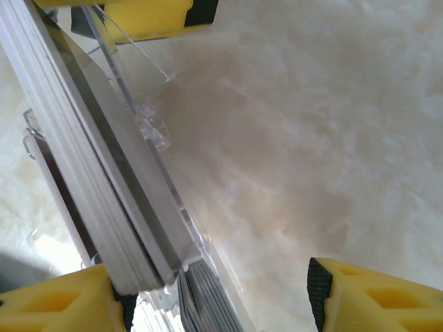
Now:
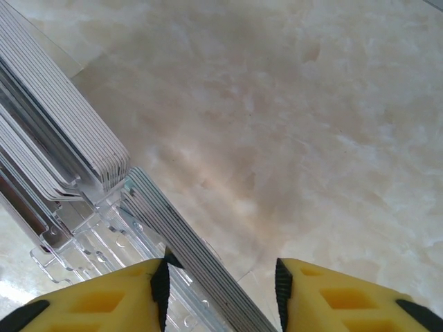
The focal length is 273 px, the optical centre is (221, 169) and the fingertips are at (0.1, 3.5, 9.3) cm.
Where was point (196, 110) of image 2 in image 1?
[285, 145]
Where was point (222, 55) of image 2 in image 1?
[323, 83]
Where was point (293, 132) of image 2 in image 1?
[402, 181]
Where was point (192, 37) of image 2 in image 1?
[290, 60]
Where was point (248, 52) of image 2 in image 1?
[356, 81]
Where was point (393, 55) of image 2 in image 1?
out of view
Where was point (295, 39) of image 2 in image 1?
[419, 66]
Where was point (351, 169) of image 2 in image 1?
out of view
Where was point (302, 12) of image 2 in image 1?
[432, 33]
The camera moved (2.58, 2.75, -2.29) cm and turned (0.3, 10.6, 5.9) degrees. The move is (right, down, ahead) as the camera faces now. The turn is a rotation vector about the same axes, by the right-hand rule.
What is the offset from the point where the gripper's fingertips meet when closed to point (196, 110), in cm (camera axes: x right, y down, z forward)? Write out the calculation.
Same point in image 1: (285, 145)
Lens distortion: small
Without the rotation = (285, 145) rotated by (-0.3, -10.6, -5.9) degrees = (231, 143)
Parallax in x = 231 - 196 = 35 px
Pixels from centre = 231 - 221 = 10 px
Depth = (focal length × move right - pixels from centre × move ahead) / parallax = (273 × 2.58 - 10 × (-2.29)) / 35 = (704.34 - (-22.9)) / 35 = 727.24 / 35 = 20.8 cm
Right of the camera = (x - centre x) × depth / focal length = (196 - 221) × 20.8 / 273 = -1.9 cm
Down from the camera = (y - centre y) × depth / focal length = (110 - 169) × 20.8 / 273 = -4.5 cm
From the fingertips = (right, down, depth) - fingertips = (-1.9, -4.5, 20.8) - (0.1, 3.5, 9.3) = (-2.0, -8.0, 11.5) cm
Between the fingers? no
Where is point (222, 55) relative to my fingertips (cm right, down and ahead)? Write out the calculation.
Same point in image 1: (323, 83)
Lens distortion: small
Without the rotation = (323, 83) rotated by (-0.3, -10.6, -5.9) degrees = (260, 81)
Parallax in x = 260 - 222 = 38 px
Pixels from centre = 260 - 221 = 39 px
Depth = (focal length × move right - pixels from centre × move ahead) / parallax = (273 × 2.58 - 39 × (-2.29)) / 38 = (704.34 - (-89.31)) / 38 = 793.65 / 38 = 20.9 cm
Right of the camera = (x - centre x) × depth / focal length = (222 - 221) × 20.9 / 273 = 0.1 cm
Down from the camera = (y - centre y) × depth / focal length = (55 - 169) × 20.9 / 273 = -8.7 cm
From the fingertips = (right, down, depth) - fingertips = (0.1, -8.7, 20.9) - (0.1, 3.5, 9.3) = (0.0, -12.2, 11.6) cm
Between the fingers? no
